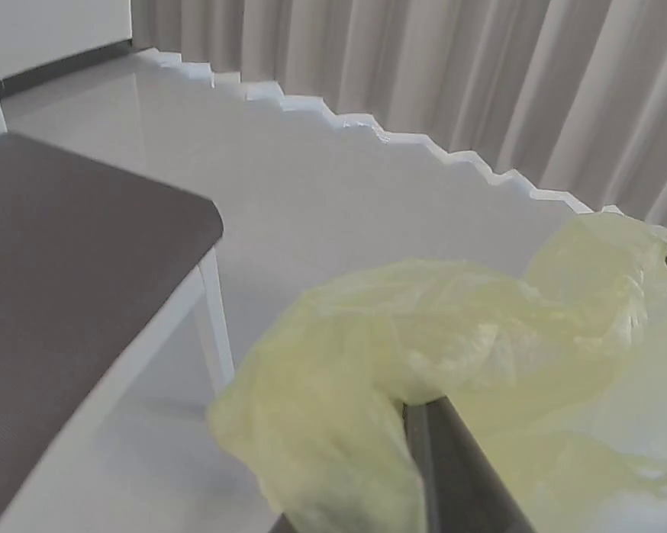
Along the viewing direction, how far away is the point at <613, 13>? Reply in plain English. In this image, the depth of the point at <613, 13> is roughly 0.794m.
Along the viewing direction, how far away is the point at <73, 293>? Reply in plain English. In this image, the depth of the point at <73, 293> is roughly 0.296m.
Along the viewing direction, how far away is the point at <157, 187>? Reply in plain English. In this image, the depth of the point at <157, 187> is roughly 0.402m.
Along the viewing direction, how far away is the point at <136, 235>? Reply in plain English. In this image, the depth of the point at <136, 235> is roughly 0.348m.
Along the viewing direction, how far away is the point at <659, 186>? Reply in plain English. In this image, the depth of the point at <659, 186> is roughly 1.037m.
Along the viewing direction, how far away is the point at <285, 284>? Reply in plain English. In this image, the depth of the point at <285, 284> is roughly 0.909m.
